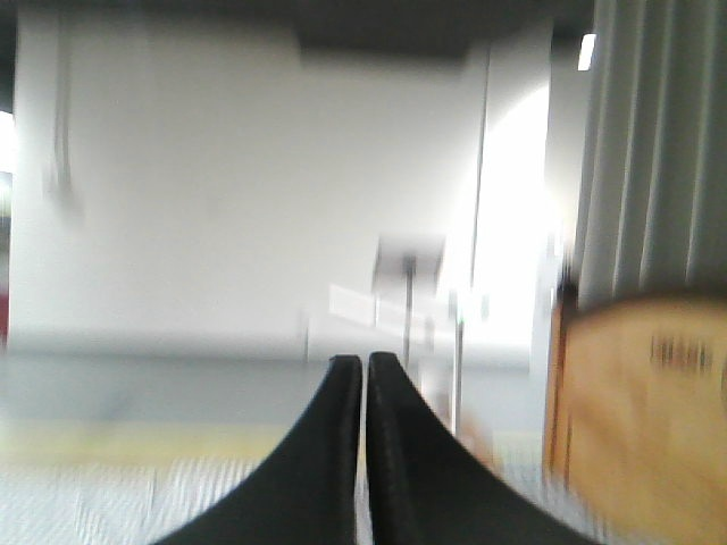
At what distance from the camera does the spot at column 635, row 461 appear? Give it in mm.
It's roughly 1166 millimetres from the lens.
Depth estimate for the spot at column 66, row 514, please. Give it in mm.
Roughly 1288 millimetres.
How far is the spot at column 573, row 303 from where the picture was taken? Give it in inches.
Maybe 57.5 inches.
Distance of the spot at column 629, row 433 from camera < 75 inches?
yes
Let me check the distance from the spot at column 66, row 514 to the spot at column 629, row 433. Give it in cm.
About 125.2 centimetres, straight-line.
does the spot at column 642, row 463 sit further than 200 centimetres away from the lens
no
